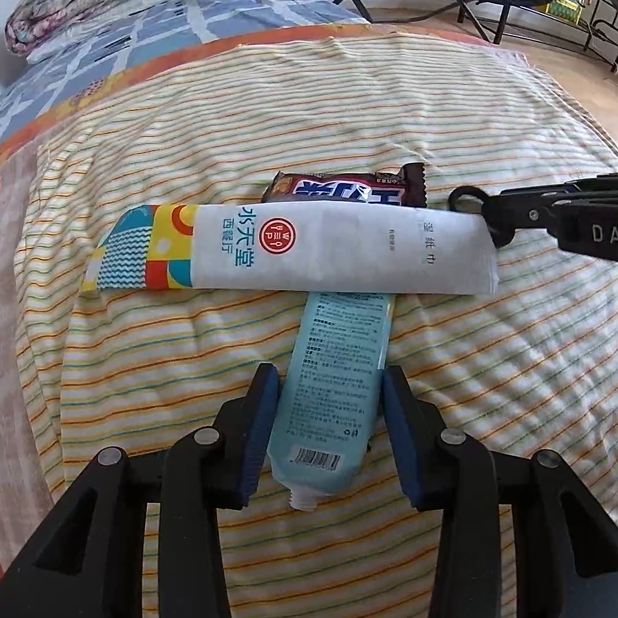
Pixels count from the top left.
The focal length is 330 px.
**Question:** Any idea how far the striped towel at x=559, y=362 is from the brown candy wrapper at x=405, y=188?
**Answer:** roughly 114 mm

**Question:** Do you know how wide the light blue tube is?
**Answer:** roughly 34 mm

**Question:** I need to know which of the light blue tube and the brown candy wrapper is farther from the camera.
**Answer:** the brown candy wrapper

